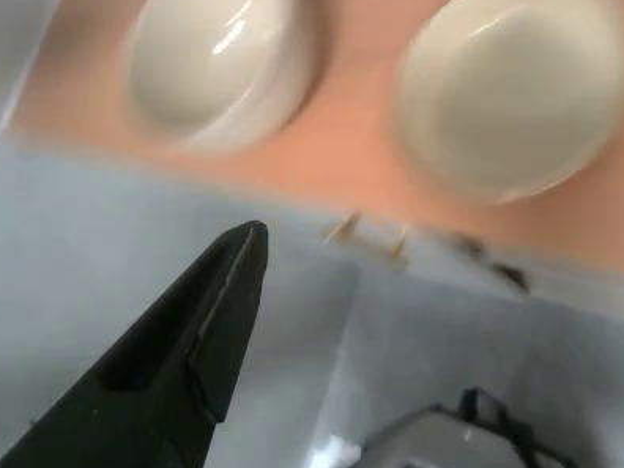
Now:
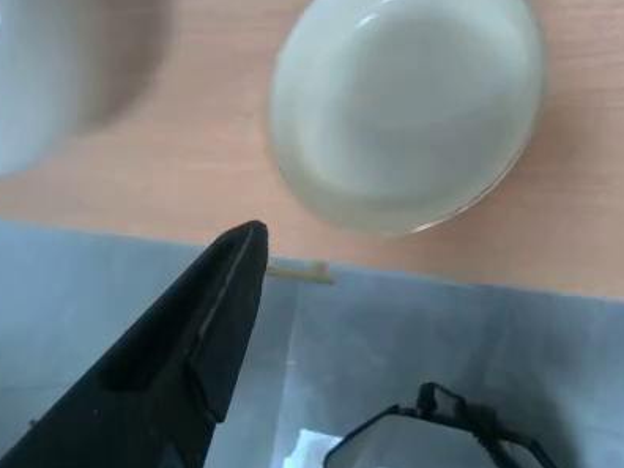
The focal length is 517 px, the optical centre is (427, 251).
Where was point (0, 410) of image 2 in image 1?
[96, 348]
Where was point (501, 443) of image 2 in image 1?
[537, 455]
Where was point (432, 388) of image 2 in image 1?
[475, 396]
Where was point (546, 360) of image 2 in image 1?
[590, 387]
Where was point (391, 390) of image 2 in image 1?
[435, 395]
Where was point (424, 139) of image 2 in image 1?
[519, 132]
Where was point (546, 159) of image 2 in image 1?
[623, 157]
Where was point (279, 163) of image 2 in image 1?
[395, 139]
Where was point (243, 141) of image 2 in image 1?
[362, 122]
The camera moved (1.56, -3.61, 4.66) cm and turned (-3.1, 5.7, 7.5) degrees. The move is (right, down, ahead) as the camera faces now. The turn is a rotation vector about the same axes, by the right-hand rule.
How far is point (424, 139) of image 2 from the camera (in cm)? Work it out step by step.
Match in image 1: (519, 132)
Lens distortion: small
Without the rotation = (519, 132) rotated by (3.1, -5.7, -7.5) degrees = (450, 96)
Shift in y = 96 - 139 = -43 px
Pixels from centre = 96 - 251 = -155 px
Depth = (focal length · move down - pixels from centre · move ahead) / shift = (517 · (-3.61) - (-155) · 4.66) / (-43) = (-1866.37 - (-722.3)) / (-43) = -1144.07 / (-43) = 26.6 cm
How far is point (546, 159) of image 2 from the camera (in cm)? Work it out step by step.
Match in image 1: (623, 157)
Lens distortion: small
Without the rotation = (623, 157) rotated by (3.1, -5.7, -7.5) degrees = (553, 110)
Shift in y = 110 - 159 = -49 px
Pixels from centre = 110 - 251 = -141 px
Depth = (focal length · move down - pixels from centre · move ahead) / shift = (517 · (-3.61) - (-141) · 4.66) / (-49) = (-1866.37 - (-657.06)) / (-49) = -1209.31 / (-49) = 24.7 cm
